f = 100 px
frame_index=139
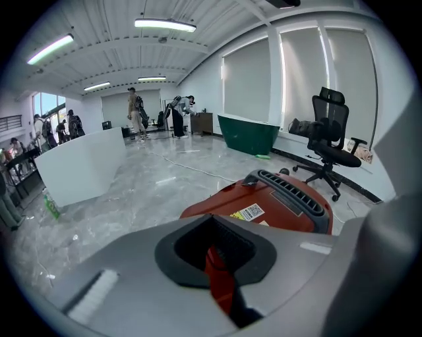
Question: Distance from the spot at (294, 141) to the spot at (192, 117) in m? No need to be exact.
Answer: 3.0

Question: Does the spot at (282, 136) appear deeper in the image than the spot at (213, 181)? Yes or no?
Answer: Yes

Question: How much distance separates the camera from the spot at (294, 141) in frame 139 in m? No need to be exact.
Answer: 1.4

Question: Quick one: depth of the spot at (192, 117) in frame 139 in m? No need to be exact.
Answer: 3.2

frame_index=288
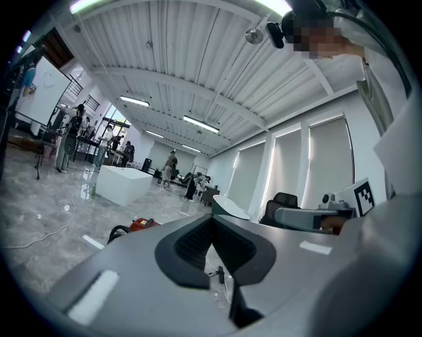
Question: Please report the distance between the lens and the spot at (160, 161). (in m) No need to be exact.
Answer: 4.8

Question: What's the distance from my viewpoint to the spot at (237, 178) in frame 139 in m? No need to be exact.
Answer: 1.0

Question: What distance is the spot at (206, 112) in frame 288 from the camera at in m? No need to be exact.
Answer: 2.9

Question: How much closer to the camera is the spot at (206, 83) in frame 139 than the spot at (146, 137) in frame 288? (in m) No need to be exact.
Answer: 1.5

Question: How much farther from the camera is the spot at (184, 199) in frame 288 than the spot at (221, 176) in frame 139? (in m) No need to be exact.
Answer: 2.8

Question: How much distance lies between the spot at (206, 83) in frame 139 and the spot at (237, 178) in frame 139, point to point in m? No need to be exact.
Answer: 3.7

